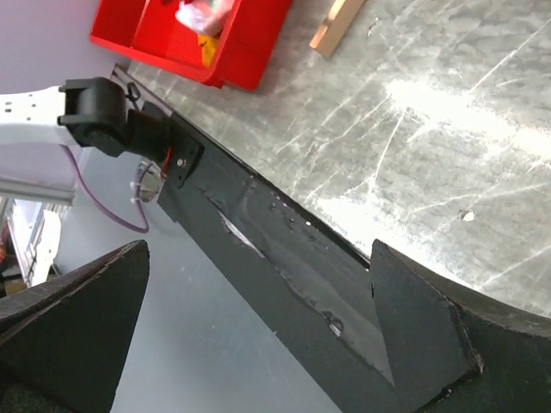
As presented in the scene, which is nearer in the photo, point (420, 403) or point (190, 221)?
point (420, 403)

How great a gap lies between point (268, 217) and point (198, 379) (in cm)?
21.9

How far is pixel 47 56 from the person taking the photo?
2.304ft

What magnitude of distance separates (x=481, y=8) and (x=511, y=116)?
0.322ft

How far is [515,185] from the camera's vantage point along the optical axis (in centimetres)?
27.5

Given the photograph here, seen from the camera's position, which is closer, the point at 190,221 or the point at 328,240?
the point at 328,240

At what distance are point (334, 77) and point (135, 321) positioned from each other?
0.335 meters

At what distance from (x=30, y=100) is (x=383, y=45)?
0.421 meters

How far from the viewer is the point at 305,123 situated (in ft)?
1.361

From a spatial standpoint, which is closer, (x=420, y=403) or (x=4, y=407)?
(x=4, y=407)

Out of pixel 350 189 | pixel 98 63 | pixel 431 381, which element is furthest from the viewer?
pixel 98 63

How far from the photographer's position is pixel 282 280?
0.399 m

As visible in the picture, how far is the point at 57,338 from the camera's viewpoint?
0.086 m

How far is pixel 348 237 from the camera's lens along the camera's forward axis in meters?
0.359

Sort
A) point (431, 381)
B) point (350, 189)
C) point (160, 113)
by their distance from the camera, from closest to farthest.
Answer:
1. point (431, 381)
2. point (350, 189)
3. point (160, 113)

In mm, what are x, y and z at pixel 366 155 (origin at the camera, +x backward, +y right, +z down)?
(-360, 85, -48)

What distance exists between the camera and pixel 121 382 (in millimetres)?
584

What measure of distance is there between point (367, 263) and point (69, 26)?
0.700 m

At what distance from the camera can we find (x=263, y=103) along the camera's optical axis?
0.464 m

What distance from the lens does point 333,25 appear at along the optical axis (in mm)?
383

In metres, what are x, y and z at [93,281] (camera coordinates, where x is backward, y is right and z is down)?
(-0.104, -0.050, 0.020)

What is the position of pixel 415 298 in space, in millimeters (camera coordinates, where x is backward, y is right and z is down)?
(-102, 37, 24)

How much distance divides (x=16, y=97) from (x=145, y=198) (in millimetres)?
220
